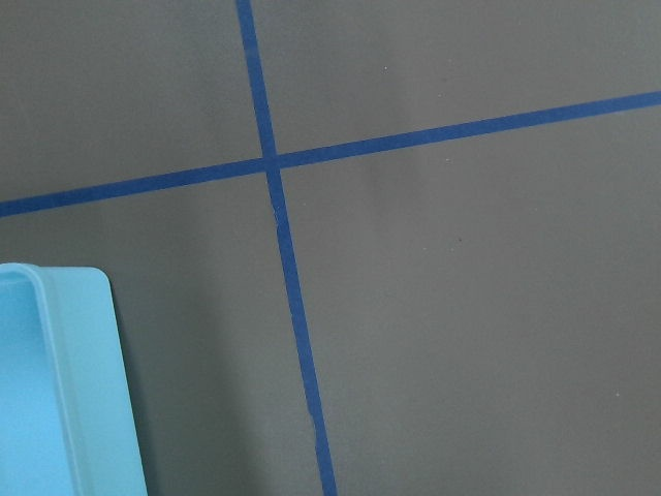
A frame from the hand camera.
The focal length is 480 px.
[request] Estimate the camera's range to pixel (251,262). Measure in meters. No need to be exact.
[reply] Approximately 0.34 meters.
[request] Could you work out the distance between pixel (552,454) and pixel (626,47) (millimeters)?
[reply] Approximately 315 millimeters.
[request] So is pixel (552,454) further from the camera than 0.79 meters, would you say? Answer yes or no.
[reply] No.
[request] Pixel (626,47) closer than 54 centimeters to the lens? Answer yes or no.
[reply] Yes.
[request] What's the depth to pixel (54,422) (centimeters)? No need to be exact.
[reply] Approximately 34 centimeters.
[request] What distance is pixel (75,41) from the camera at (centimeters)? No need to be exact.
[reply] Approximately 33 centimeters.
